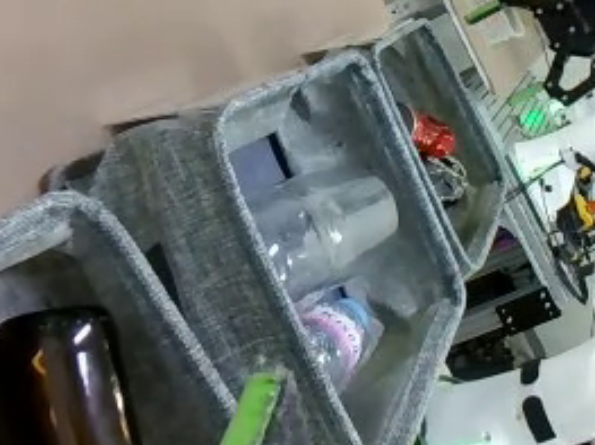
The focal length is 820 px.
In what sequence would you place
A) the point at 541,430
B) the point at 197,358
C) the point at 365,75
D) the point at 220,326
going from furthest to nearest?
the point at 541,430 → the point at 365,75 → the point at 220,326 → the point at 197,358

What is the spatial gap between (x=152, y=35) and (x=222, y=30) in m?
0.100

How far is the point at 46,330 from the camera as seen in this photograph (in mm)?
325

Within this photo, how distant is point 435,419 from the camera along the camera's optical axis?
95.0cm

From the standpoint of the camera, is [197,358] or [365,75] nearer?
[197,358]

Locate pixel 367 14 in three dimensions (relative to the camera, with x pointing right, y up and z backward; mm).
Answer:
(84, 256, -986)

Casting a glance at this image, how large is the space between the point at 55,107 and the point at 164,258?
0.405 feet

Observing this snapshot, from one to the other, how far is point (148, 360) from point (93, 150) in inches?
6.41

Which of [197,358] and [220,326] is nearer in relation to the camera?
[197,358]

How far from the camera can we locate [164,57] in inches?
22.69

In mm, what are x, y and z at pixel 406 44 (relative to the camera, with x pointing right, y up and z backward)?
(124, 205, -922)

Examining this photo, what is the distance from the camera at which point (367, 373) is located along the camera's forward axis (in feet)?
1.914

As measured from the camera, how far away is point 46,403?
1.033 ft

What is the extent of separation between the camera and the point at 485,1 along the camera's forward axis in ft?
6.436

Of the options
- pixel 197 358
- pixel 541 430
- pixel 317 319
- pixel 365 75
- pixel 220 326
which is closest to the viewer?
pixel 197 358

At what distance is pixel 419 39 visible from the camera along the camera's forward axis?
912 millimetres

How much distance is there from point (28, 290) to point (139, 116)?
190 mm

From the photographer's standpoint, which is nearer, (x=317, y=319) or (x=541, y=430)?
(x=317, y=319)

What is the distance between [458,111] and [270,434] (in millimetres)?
843

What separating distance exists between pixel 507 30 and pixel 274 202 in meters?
1.558

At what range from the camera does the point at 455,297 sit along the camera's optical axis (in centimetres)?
64.5

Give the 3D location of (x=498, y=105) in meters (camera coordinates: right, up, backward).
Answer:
(0.520, 0.303, -2.065)

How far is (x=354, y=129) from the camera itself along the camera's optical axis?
651mm
